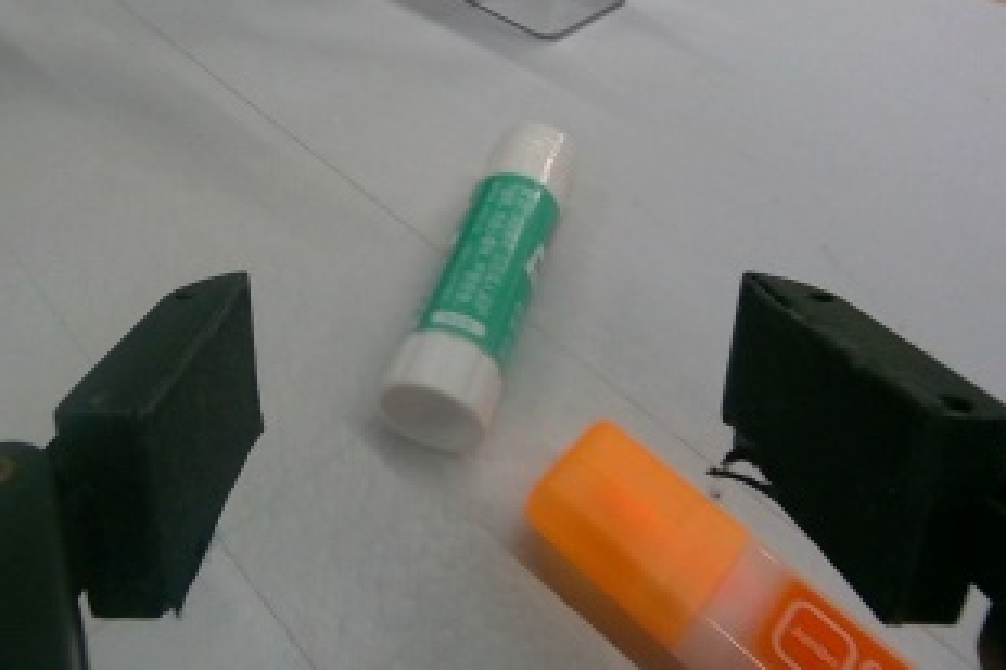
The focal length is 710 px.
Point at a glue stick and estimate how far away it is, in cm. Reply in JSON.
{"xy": [441, 385], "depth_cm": 14.6}
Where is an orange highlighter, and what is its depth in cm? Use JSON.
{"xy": [665, 554], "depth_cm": 13.0}
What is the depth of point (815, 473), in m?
0.082
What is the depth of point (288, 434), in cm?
16.5
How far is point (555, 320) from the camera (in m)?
0.190
